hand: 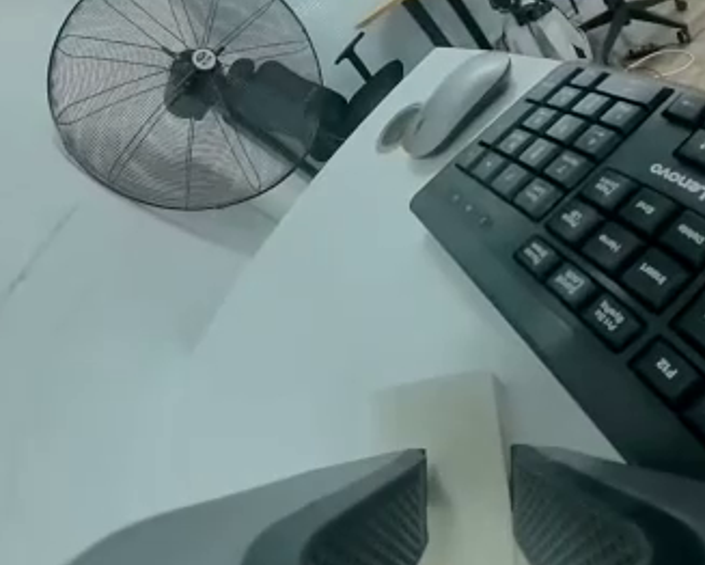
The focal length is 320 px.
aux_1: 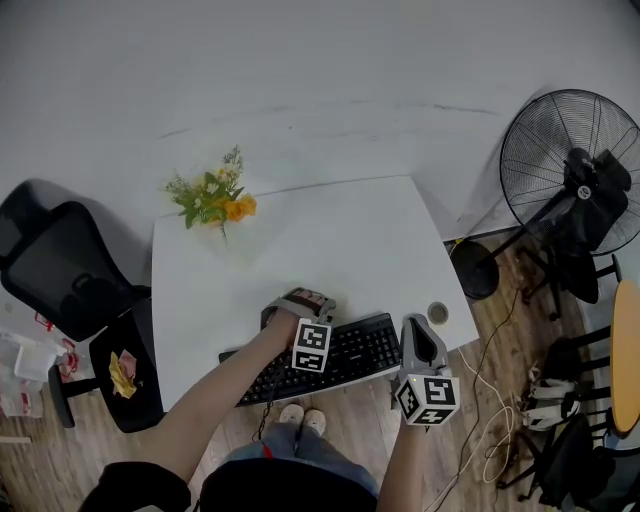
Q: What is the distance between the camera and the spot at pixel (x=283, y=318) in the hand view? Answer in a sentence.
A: The distance from the camera to the spot at pixel (x=283, y=318) in the hand view is 12.5 inches.
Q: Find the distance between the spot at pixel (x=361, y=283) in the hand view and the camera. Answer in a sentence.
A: The distance from the camera to the spot at pixel (x=361, y=283) in the hand view is 9.4 inches.
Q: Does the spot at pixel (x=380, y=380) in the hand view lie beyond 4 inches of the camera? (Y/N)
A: Y
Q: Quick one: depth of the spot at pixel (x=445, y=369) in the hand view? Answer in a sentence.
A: In camera coordinates, the spot at pixel (x=445, y=369) in the hand view has a depth of 5.8 inches.
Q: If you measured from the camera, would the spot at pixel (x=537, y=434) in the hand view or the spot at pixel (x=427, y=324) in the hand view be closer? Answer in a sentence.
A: Comparing the spot at pixel (x=537, y=434) in the hand view with the spot at pixel (x=427, y=324) in the hand view, the nearer to the camera is the spot at pixel (x=537, y=434) in the hand view.
